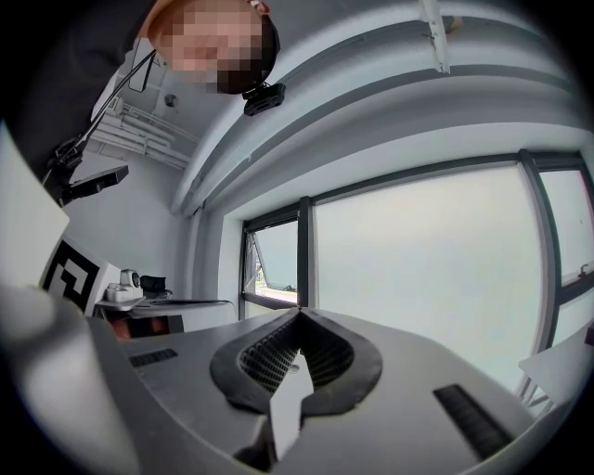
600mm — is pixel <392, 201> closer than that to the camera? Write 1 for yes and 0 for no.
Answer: 0
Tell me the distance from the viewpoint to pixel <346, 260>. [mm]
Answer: In camera coordinates, pixel <346, 260> has a depth of 908mm.
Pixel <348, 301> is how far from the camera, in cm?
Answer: In this image, the depth of pixel <348, 301> is roughly 84.9cm.
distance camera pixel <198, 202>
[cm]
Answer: The range from the camera to pixel <198, 202> is 142.8cm.
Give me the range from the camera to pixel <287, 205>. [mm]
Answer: From where the picture was taken, pixel <287, 205> is about 1237mm away.
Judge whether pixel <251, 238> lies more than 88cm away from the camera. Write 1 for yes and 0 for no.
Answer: 1
